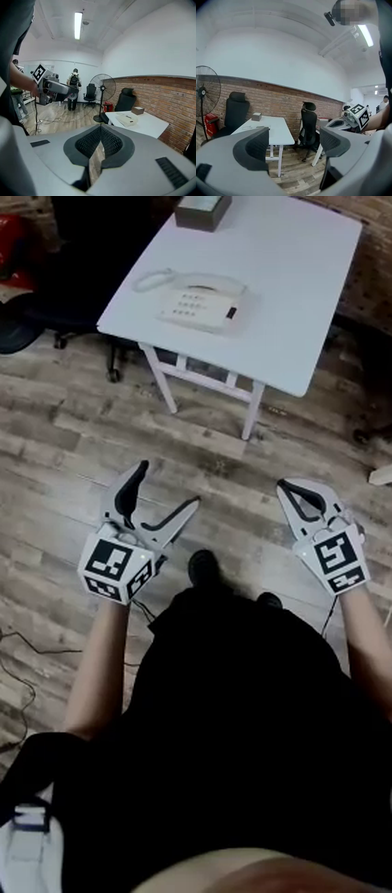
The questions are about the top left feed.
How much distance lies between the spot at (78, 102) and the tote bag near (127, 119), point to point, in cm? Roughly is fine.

Roughly 298 centimetres.

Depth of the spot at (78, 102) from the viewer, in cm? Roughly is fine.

The depth is 318 centimetres.

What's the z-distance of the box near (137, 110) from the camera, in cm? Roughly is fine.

Maybe 78 centimetres.

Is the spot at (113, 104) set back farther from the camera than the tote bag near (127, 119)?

yes

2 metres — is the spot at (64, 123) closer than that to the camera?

yes

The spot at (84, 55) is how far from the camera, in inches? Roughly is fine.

The depth is 104 inches.

